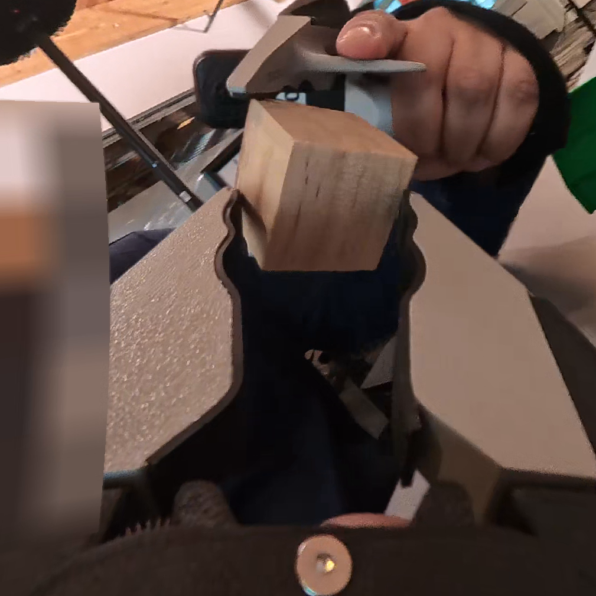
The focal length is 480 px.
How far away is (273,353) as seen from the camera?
0.443 metres

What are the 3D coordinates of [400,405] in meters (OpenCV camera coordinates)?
(0.017, 0.017, 0.079)

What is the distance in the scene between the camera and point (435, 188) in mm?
314

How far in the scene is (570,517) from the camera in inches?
2.37

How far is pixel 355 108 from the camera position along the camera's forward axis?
21.4 centimetres

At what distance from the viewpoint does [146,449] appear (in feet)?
0.226

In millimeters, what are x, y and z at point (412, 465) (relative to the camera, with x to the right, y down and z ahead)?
(19, 26, 80)

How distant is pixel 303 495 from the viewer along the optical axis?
366 millimetres

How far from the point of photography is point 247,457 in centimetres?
38.0

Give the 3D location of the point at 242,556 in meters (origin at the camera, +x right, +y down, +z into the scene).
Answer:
(-0.006, 0.027, 0.055)

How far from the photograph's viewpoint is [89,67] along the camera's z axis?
4022 mm

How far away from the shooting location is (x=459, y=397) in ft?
0.242
